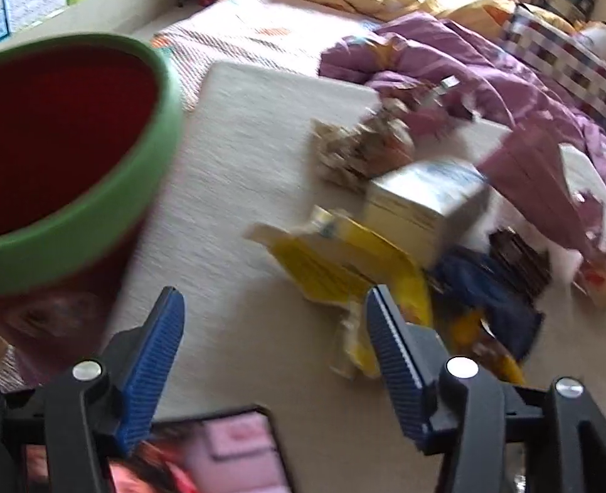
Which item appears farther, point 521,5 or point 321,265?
point 521,5

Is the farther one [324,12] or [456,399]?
[324,12]

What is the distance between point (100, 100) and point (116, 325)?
0.208 metres

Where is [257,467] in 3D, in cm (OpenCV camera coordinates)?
(-1.9, 10.6, 16.2)

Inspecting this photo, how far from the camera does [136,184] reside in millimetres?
183

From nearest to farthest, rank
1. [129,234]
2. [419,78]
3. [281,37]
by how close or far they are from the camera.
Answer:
[129,234] → [419,78] → [281,37]

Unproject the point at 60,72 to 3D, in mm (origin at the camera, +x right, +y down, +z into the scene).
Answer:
(-215, -148, 267)

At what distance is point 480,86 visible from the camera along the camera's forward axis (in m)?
0.778

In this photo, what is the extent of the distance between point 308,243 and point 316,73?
1012 millimetres

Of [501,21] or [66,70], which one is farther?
[501,21]

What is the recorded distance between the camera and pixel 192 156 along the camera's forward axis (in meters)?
0.280

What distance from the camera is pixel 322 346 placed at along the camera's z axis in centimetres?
21.6

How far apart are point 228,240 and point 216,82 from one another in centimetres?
19.0

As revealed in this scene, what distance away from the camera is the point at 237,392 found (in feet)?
0.622

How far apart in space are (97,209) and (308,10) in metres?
1.595

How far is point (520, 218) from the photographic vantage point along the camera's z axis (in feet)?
0.899

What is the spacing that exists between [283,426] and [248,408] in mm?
21

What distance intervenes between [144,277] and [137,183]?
60mm

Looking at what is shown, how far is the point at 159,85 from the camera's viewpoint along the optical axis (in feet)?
0.756

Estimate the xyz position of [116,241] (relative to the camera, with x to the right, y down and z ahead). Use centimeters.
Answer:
(-9.6, -0.1, 18.5)

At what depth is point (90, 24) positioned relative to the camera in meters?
1.572

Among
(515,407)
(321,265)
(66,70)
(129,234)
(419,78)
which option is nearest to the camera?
(515,407)

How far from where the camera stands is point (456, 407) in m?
0.074
